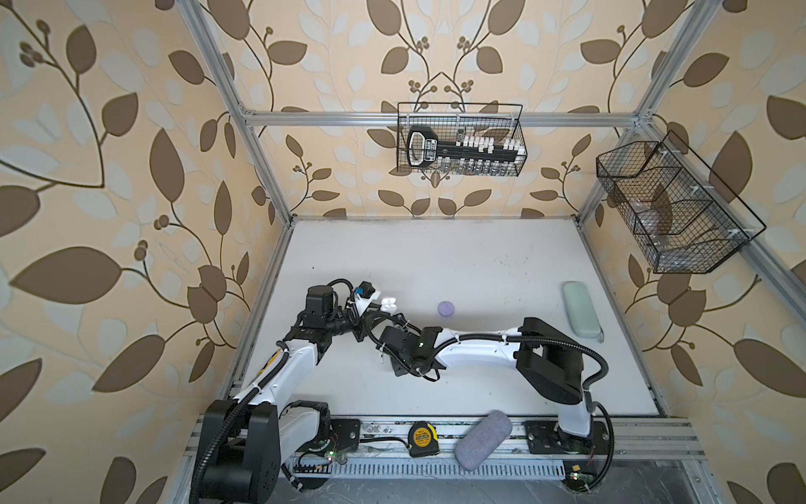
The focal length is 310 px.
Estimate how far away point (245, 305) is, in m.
0.998
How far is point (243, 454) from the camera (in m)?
0.425
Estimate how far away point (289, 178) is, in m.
1.128
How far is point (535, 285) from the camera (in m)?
1.034
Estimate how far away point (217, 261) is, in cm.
85.7
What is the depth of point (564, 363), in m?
0.494
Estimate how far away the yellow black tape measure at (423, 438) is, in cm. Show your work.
Endpoints: (407, 438), (439, 438)
Actual size ≈ 7.4 cm
Apparent size = 439 − 407 = 32 px
Depth = focal length × actual size ÷ apparent size = 310 × 7.4 ÷ 32 = 71.7 cm
